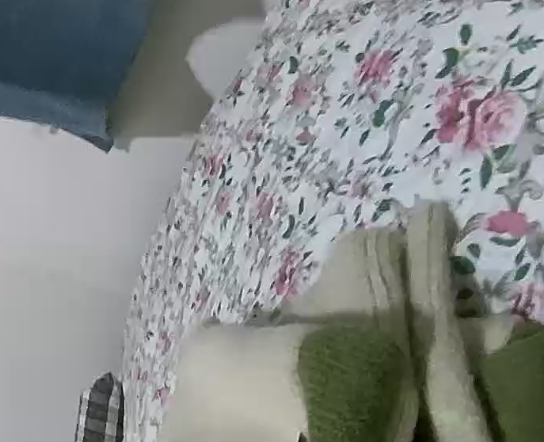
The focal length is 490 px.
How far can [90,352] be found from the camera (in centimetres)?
123.3

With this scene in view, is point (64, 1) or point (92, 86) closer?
point (64, 1)

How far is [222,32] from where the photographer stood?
2.271 ft

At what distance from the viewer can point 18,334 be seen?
3.866ft

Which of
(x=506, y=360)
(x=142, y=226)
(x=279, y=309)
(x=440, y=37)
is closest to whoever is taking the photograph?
(x=506, y=360)

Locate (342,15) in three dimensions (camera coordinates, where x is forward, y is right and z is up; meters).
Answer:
(0.331, 0.044, 0.151)

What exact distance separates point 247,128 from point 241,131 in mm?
18

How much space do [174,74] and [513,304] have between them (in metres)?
0.73

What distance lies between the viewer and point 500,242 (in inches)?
5.18

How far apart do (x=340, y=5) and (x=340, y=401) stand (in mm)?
310

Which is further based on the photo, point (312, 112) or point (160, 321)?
point (160, 321)

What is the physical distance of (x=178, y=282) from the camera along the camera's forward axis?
570 mm

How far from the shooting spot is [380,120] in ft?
0.76

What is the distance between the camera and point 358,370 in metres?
0.11

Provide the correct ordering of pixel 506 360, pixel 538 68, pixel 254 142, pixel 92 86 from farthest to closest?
pixel 92 86 > pixel 254 142 > pixel 538 68 > pixel 506 360

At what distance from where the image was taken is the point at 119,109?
0.83 meters

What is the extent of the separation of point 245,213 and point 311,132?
116mm

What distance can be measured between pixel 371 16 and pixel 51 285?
4.045 ft

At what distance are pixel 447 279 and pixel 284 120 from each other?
26.8 cm

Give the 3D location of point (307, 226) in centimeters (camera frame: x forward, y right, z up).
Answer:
(27.3, 2.0, -0.3)

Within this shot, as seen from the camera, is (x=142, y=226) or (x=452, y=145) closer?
(x=452, y=145)

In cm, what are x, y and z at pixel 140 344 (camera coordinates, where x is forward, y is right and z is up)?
(78.4, -22.5, -19.7)

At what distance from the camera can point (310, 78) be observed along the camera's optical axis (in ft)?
1.15
